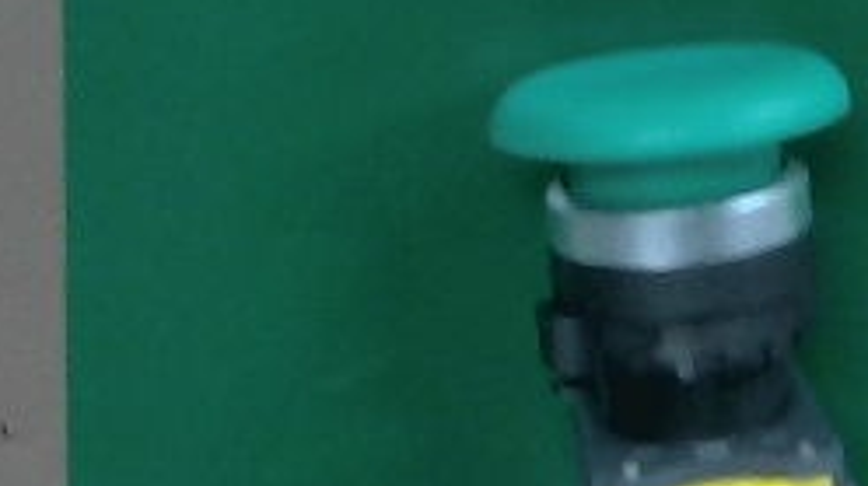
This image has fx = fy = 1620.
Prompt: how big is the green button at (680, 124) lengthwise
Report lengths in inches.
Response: 1.6

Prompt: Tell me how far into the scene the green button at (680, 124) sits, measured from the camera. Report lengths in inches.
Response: 6.7

